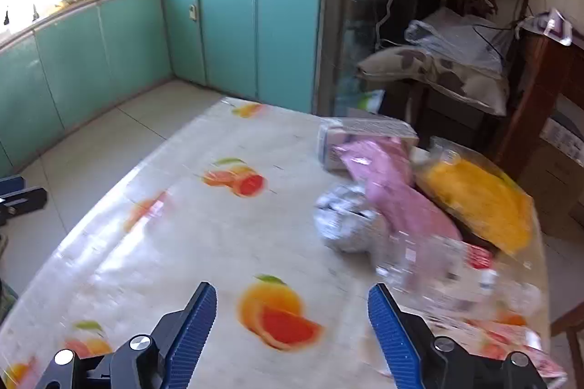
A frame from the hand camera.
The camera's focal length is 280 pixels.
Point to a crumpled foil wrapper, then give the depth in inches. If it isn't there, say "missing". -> (349, 223), 8.9 inches
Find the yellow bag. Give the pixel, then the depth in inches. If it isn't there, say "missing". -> (479, 198), 8.8 inches
